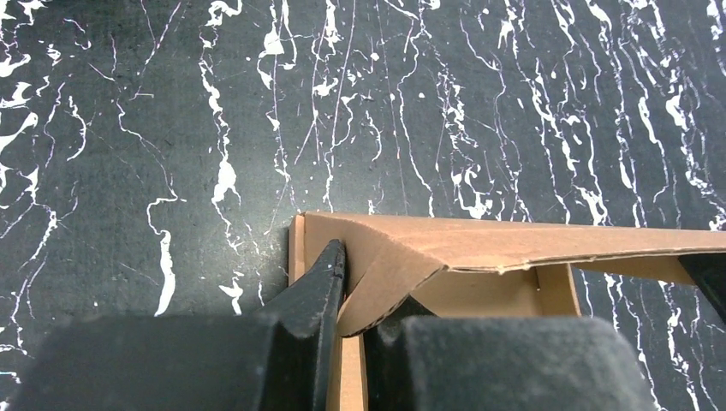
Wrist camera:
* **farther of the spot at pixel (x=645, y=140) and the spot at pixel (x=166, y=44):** The spot at pixel (x=645, y=140).
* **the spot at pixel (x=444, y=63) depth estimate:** 31.8 cm.
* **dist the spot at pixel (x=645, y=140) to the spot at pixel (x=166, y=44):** 45.2 cm.
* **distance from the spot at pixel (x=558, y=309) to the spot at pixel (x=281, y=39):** 29.0 cm.
